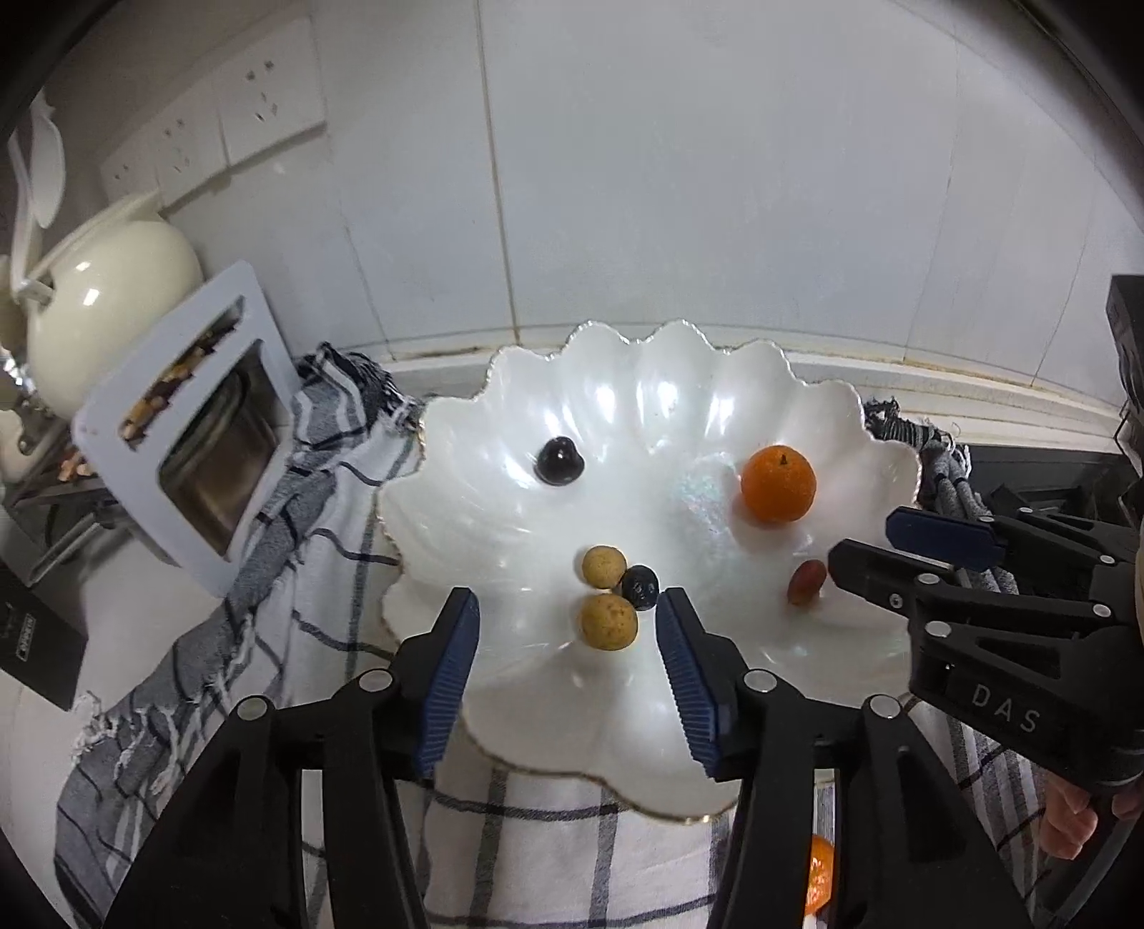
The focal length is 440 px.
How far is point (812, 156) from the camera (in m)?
0.191
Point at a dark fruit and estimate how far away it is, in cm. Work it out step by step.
Pixel: (558, 462)
Endpoints: (546, 442), (569, 483)
Span in the image = √((569 − 546)² + (483 − 442)²) = 47 px
Actual span ≈ 2.8 cm
Depth = focal length × actual span / span in the image = 440 × 2.8 / 47 = 26.2 cm
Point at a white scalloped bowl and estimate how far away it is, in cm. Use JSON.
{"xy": [665, 417], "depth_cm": 29.1}
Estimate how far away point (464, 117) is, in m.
0.190
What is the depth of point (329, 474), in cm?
27.4
